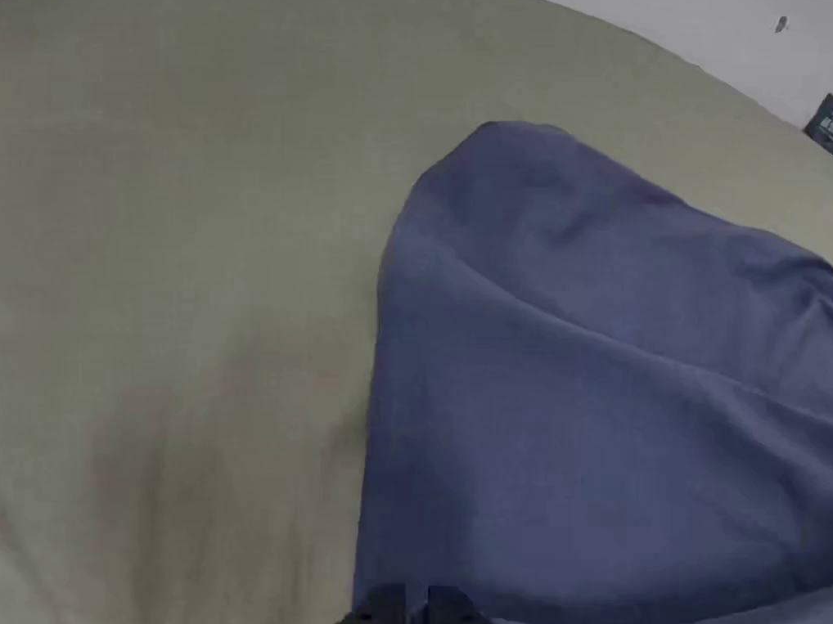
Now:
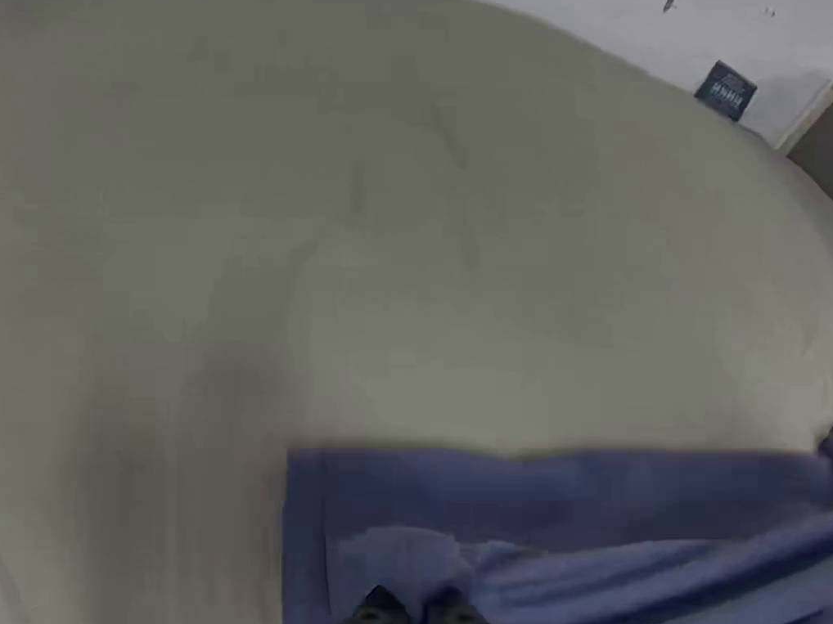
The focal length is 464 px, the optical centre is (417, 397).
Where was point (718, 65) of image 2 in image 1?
[828, 98]
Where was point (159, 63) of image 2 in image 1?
[134, 117]
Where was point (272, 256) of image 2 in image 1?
[300, 603]
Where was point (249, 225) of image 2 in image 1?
[254, 522]
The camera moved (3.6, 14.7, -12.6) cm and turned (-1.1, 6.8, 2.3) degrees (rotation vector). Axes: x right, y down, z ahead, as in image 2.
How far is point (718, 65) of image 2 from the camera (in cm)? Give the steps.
In image 1: (828, 98)
Lens distortion: too large to triangulate
Estimated depth ≈ 84.3 cm
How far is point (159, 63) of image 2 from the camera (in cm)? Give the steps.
In image 1: (134, 117)
Lens distortion: too large to triangulate
Estimated depth ≈ 32.5 cm
